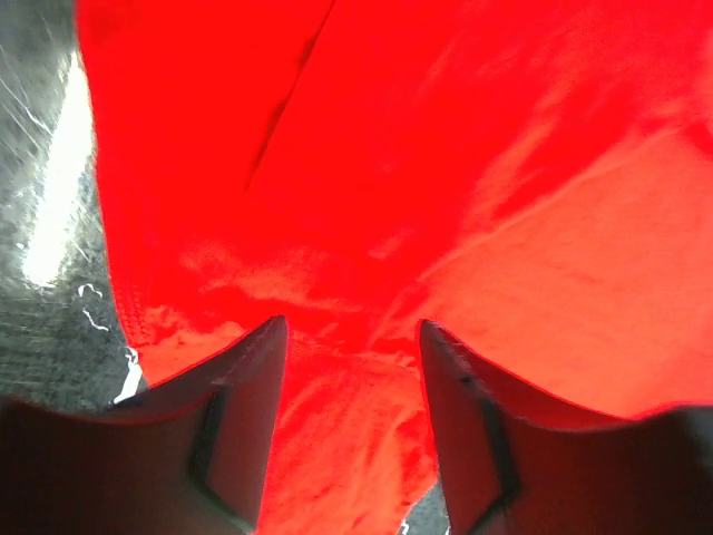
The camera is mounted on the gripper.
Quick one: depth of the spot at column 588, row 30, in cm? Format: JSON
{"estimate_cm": 18.8}

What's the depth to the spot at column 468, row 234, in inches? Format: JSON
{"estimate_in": 8.5}

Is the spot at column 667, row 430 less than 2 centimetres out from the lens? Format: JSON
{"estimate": false}

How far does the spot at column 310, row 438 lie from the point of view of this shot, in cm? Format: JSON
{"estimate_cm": 24.7}

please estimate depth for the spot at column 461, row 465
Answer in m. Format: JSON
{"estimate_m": 0.087}

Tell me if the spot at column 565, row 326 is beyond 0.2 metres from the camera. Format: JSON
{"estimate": true}

